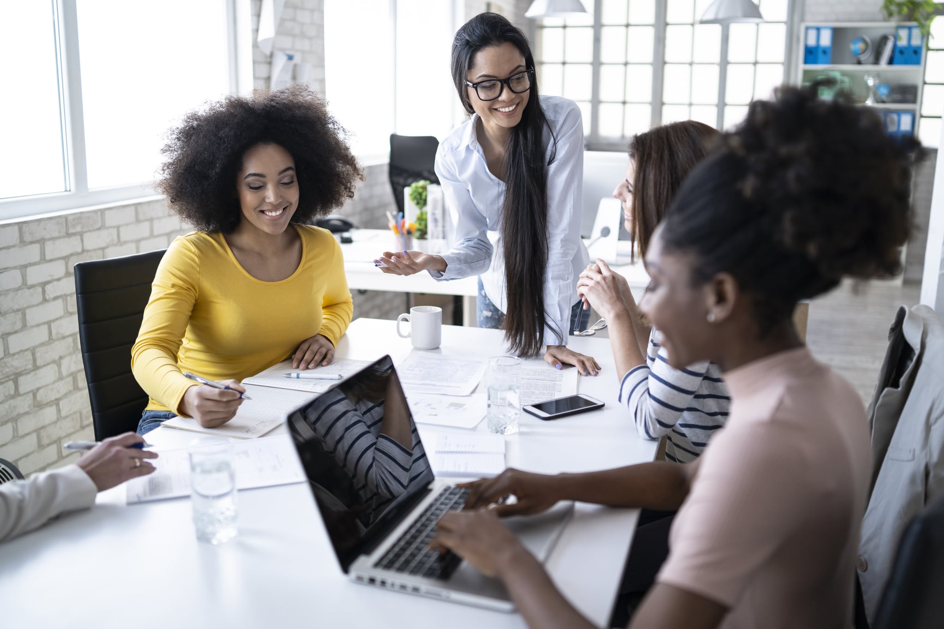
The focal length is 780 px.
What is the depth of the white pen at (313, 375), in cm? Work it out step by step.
Opposite edges: (283, 374), (343, 376)
Real size across the view ≈ 13.8 cm
Size in pixels = √((343 − 283)² + (376 − 374)²) = 60 px
Depth = focal length × real size / size in pixels = 780 × 13.8 / 60 = 179.4 cm
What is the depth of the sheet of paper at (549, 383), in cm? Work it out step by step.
Opposite edges: (520, 385), (577, 385)
Real size across the view ≈ 13.0 cm
Size in pixels = 577 − 520 = 57 px
Depth = focal length × real size / size in pixels = 780 × 13.0 / 57 = 177.9 cm
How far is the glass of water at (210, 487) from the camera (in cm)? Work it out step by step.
Opposite edges: (209, 444), (218, 544)
Real size across the view ≈ 13.9 cm
Size in pixels = √((218 − 209)² + (544 − 444)²) = 100 px
Depth = focal length × real size / size in pixels = 780 × 13.9 / 100 = 108.4 cm
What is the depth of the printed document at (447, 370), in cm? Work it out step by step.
Opposite edges: (396, 370), (482, 376)
Real size across the view ≈ 20.0 cm
Size in pixels = √((482 − 396)² + (376 − 370)²) = 86 px
Depth = focal length × real size / size in pixels = 780 × 20.0 / 86 = 181.4 cm
